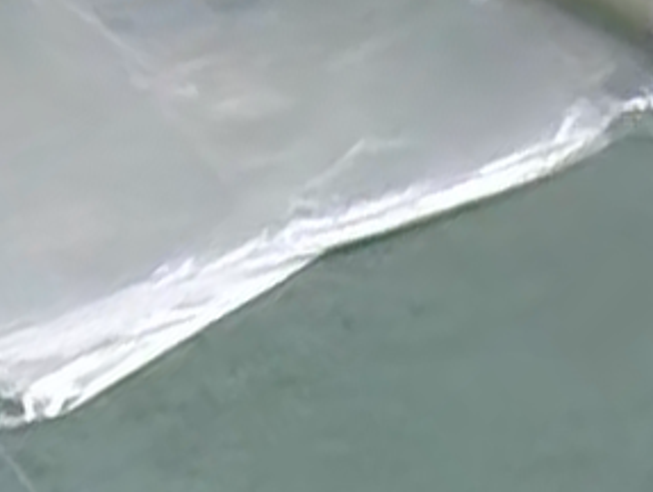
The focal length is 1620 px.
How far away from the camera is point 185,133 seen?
630mm

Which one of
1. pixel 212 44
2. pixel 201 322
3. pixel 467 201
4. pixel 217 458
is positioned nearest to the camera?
pixel 217 458

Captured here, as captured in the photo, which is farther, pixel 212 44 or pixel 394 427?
pixel 212 44

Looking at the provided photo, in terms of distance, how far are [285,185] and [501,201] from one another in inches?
3.46

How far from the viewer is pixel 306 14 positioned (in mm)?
732

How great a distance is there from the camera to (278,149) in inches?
24.91

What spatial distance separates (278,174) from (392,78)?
95 millimetres

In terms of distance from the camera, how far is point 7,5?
27.98 inches

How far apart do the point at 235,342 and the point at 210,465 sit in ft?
0.209

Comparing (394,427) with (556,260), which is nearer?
(394,427)

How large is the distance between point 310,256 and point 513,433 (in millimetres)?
110

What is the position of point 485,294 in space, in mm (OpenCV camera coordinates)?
(58, 18, 597)

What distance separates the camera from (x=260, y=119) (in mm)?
648

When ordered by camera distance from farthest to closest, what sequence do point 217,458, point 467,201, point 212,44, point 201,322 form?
point 212,44, point 467,201, point 201,322, point 217,458

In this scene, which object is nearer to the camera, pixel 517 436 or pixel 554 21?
pixel 517 436

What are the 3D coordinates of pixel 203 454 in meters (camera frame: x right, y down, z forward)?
(-0.039, 0.066, 0.511)

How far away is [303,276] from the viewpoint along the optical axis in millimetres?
593

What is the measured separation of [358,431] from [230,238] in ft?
0.318

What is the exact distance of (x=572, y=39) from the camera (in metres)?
0.730

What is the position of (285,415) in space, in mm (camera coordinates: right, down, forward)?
(-13, 56, 531)

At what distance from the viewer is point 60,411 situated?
521mm

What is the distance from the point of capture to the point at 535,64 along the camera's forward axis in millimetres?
708

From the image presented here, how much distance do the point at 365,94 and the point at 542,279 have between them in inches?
4.82
